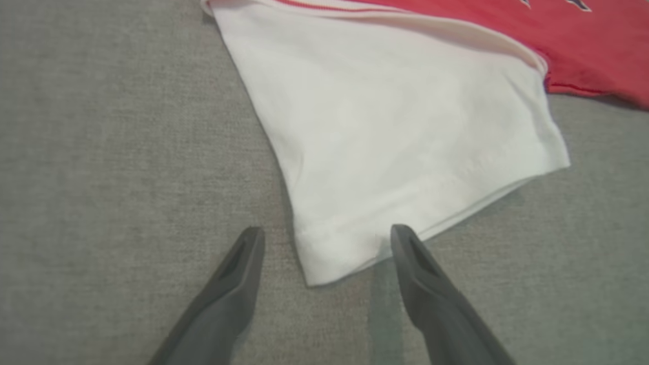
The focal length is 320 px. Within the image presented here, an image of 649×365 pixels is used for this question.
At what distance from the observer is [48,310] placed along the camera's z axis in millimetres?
77

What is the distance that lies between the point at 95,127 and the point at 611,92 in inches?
9.74

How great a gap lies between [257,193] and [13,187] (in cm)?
6.8

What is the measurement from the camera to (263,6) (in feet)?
0.441

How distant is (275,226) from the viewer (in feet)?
0.326

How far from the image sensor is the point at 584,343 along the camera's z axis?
0.346 feet

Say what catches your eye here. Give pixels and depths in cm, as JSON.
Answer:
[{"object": "garment", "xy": [599, 49], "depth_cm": 20.1}]

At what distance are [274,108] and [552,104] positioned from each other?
14.3 centimetres

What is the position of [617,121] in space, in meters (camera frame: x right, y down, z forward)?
(0.163, -0.035, 0.170)

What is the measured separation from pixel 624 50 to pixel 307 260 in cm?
26.8

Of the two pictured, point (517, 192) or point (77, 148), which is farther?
point (517, 192)

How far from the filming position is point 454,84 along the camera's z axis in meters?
0.136

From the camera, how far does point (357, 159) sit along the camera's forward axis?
11.4 cm

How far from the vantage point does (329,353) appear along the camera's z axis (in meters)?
0.087

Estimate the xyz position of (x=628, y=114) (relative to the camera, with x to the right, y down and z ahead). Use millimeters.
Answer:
(176, -40, 177)

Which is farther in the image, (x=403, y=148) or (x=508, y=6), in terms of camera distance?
(x=508, y=6)

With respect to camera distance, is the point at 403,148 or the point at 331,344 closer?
the point at 331,344

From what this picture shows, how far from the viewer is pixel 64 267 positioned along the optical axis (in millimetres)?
83
